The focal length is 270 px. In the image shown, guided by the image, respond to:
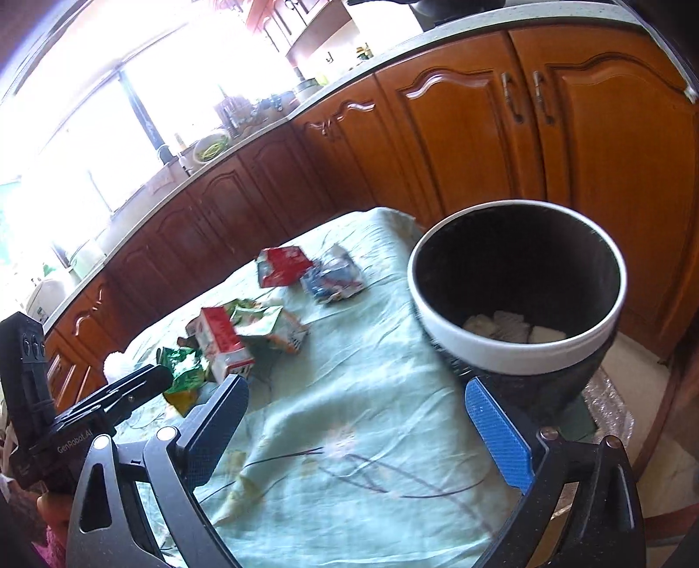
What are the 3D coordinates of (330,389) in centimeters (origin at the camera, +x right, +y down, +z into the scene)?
(-2.0, 7.4, 21.4)

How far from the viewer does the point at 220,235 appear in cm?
141.3

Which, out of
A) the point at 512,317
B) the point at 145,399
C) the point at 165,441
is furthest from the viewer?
the point at 512,317

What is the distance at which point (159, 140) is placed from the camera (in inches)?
55.62

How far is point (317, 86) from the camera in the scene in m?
1.26

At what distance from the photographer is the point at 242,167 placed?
1306 mm

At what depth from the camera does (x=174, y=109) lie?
1.35 meters

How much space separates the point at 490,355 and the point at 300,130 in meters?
1.55

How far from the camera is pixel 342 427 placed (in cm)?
18.9

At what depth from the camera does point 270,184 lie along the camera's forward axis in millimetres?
1423

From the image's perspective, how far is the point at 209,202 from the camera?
4.272 feet

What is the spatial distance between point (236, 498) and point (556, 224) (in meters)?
0.40

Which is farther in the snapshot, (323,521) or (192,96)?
(192,96)

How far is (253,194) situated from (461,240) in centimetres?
143.9

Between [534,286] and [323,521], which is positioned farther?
[534,286]

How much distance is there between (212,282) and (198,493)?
153.4cm

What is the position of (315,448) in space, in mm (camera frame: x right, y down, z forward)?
(-31, 115, 186)
